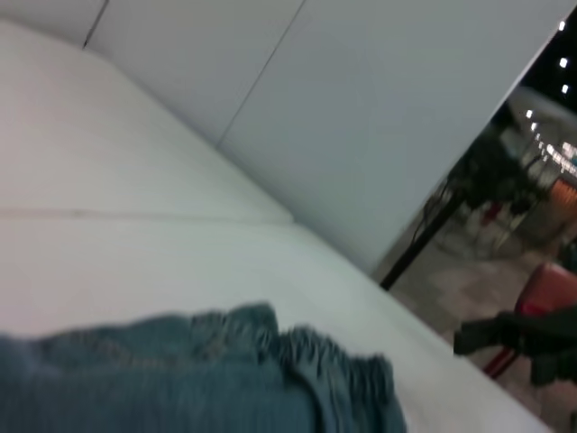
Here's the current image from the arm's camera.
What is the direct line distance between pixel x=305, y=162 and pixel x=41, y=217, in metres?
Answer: Around 0.583 metres, point to point.
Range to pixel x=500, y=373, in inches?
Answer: It's 63.1 inches away.
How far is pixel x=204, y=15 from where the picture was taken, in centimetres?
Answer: The depth is 105.7 centimetres.
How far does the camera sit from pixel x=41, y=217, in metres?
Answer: I'd say 0.455 metres.
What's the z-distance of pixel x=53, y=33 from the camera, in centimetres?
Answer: It's roughly 109.0 centimetres from the lens.
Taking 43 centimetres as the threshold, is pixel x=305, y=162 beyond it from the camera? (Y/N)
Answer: Y
